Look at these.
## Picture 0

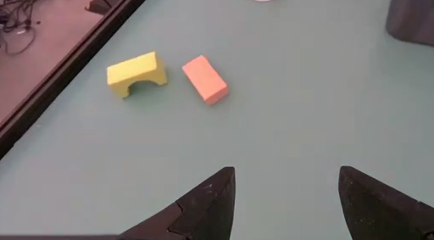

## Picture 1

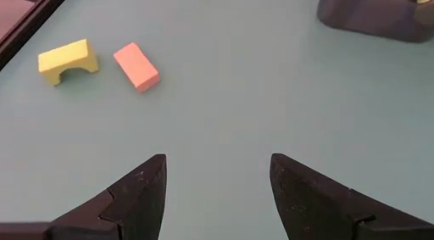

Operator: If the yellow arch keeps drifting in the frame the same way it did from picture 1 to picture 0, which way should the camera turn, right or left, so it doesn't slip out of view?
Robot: Right
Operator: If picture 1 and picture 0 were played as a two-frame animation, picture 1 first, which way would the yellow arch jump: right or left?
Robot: Right
